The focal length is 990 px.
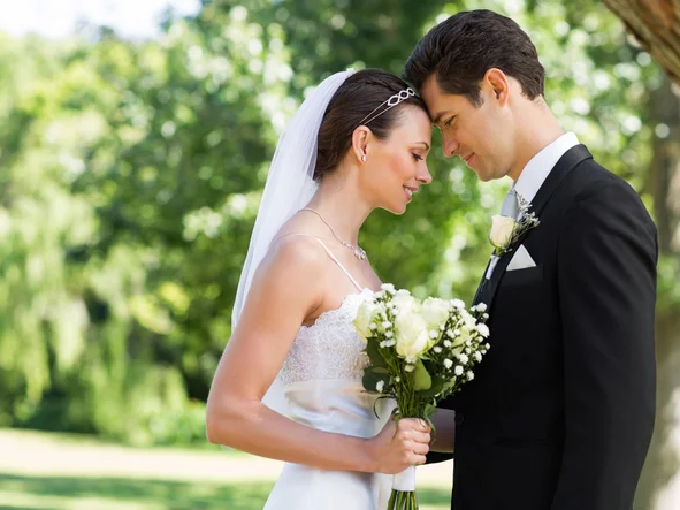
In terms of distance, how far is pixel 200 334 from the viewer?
15.7 meters

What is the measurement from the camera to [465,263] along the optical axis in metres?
13.1

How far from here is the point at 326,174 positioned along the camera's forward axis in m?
3.43

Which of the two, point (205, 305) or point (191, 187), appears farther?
point (205, 305)

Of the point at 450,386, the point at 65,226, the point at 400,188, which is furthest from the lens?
the point at 65,226

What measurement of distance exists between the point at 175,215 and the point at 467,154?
9267 mm

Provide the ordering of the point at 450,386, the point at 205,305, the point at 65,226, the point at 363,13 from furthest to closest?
the point at 65,226
the point at 205,305
the point at 363,13
the point at 450,386

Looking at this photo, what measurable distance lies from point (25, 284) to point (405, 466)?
1992 centimetres

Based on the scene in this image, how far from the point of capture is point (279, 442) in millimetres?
2946

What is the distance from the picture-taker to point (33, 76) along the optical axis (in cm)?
2282

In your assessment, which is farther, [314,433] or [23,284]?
[23,284]

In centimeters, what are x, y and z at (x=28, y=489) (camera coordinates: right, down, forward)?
(-511, 385, 1627)

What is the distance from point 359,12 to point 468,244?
3.27 metres

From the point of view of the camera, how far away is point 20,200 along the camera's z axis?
2157 centimetres

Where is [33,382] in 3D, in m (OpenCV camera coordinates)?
(-6.96, 2.91, 22.61)

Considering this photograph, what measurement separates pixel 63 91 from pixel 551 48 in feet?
47.1

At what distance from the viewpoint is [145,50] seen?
17.0 meters

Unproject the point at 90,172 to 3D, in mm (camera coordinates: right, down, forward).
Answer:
(-3359, -1115, 13365)

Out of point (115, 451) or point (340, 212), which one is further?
point (115, 451)

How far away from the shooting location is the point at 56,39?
2359 cm

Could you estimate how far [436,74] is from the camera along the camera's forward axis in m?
3.10

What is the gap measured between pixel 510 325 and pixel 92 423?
24.0 m

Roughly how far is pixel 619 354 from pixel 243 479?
1914cm
